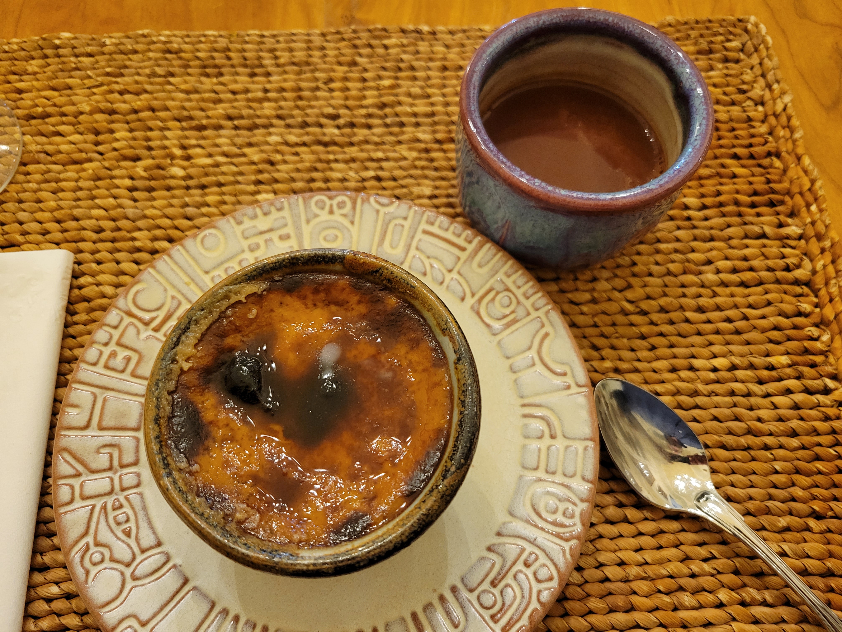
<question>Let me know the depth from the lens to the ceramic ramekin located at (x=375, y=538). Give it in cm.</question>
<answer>The camera is 21.1 centimeters from the ceramic ramekin located at (x=375, y=538).</answer>
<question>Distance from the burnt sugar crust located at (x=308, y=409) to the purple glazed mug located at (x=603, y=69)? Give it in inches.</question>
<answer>Best guess: 6.5 inches.</answer>
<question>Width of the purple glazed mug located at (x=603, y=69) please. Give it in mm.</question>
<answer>About 86 millimeters, judging by the image.</answer>
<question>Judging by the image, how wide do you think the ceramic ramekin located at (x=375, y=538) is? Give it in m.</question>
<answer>I'd put it at 0.097 meters.</answer>
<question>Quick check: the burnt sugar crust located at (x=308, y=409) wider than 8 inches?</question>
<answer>No</answer>
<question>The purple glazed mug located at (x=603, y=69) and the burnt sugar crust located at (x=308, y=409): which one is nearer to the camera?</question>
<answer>The burnt sugar crust is closer to the camera.</answer>
